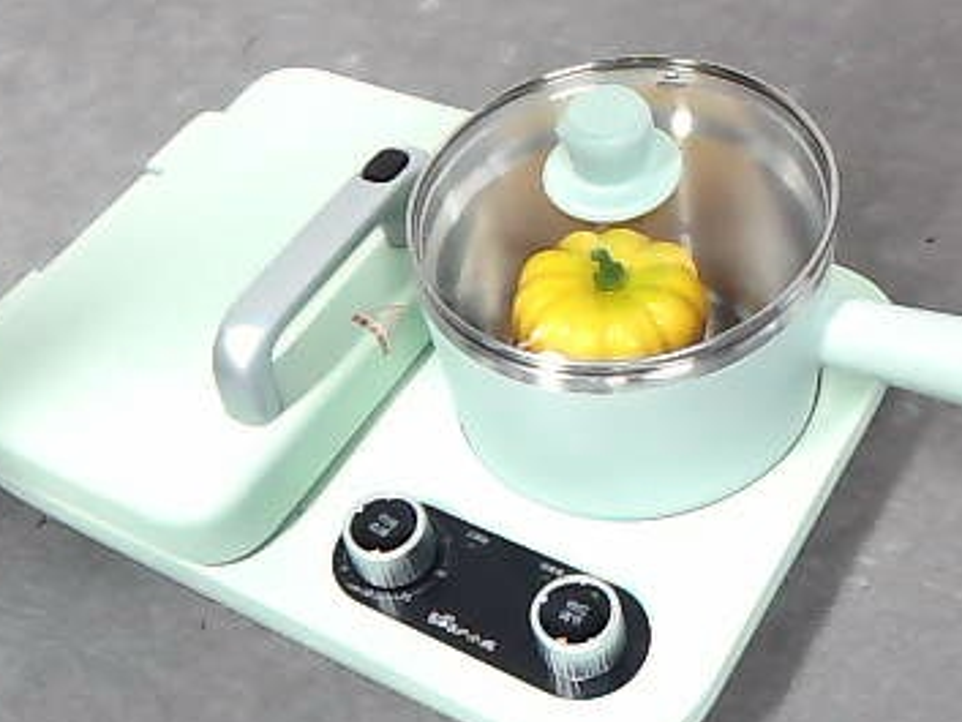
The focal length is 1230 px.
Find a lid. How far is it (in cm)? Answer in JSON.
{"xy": [674, 151], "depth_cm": 43.2}
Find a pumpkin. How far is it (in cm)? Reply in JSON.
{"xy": [614, 295], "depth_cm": 48.1}
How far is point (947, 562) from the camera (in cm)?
51.1
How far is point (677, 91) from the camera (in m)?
0.465
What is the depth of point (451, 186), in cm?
47.7
